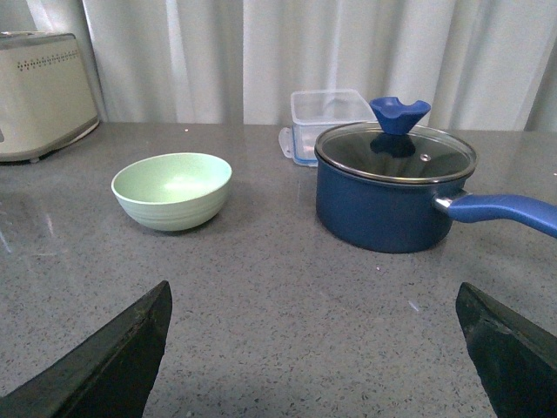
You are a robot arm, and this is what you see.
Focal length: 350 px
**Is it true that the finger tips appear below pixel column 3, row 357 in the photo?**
No.

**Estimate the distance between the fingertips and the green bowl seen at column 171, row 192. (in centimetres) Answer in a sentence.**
Right now, the green bowl is 38.6 centimetres from the gripper tips.

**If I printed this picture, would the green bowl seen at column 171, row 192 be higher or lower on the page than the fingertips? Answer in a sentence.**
The green bowl seen at column 171, row 192 is higher in the picture.

